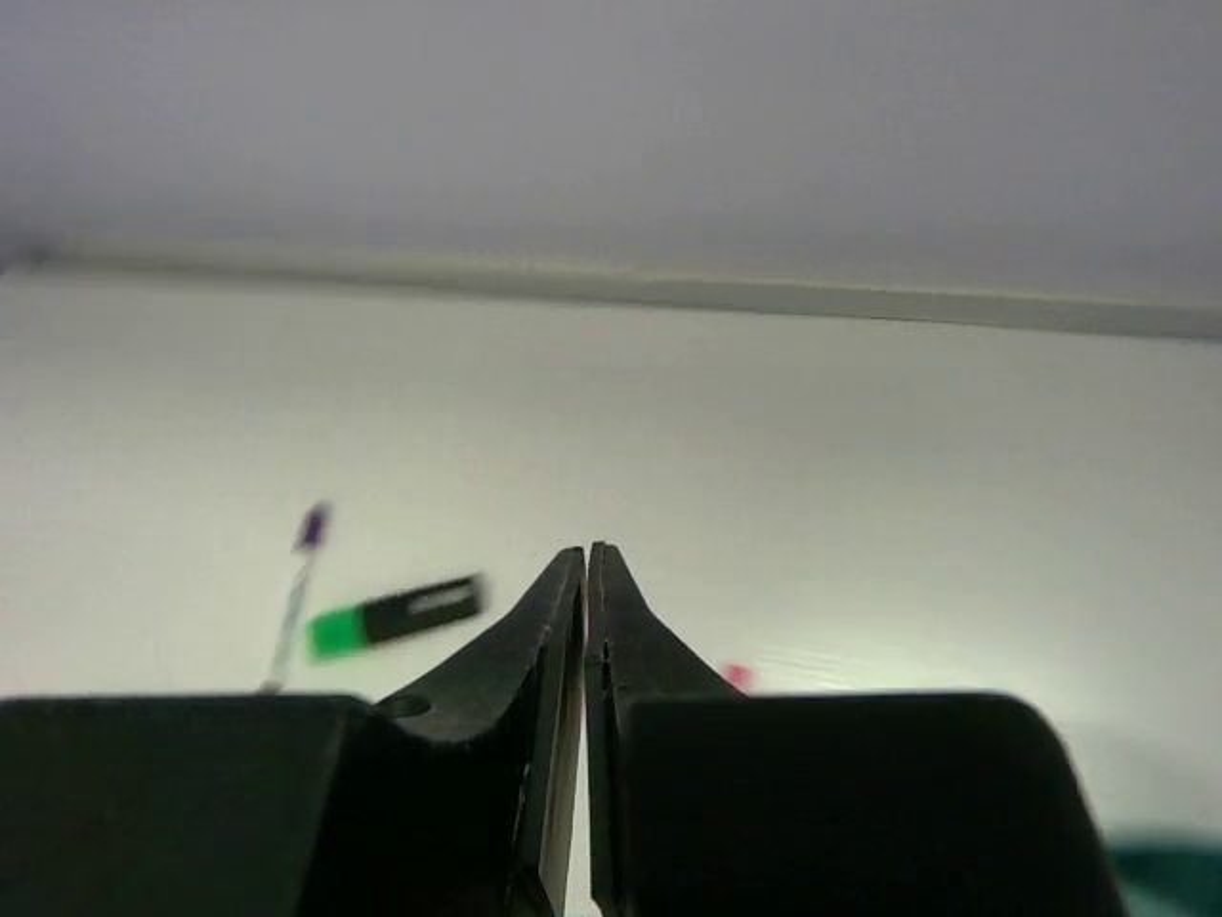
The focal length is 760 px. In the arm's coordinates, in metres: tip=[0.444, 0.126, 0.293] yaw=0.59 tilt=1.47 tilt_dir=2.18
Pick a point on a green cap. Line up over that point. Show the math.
Green cap: pixel (337, 631)
Where the gripper would land: (717, 800)
Gap right in the picture ≈ -0.213 m
Gap up in the picture ≈ 0.098 m
Picture right, in the arm's axes = (cos(yaw), sin(yaw)) = (cos(0.59), sin(0.59)) = (0.831, 0.556)
Picture up, in the arm's axes = (-sin(yaw), cos(yaw)) = (-0.556, 0.831)
Move = gap right × picture right + gap up × picture up = -0.213 × (0.831, 0.556) + 0.098 × (-0.556, 0.831) = (-0.231, -0.037) m
New position = tip + move = (0.444, 0.126) + (-0.231, -0.037) = (0.213, 0.089) m
Length of the move = √((-0.231)² + (-0.037)²) = 0.234 m
Lined up to begin with (within 0.02 m)? 0.234 ≥ 0.02, so no
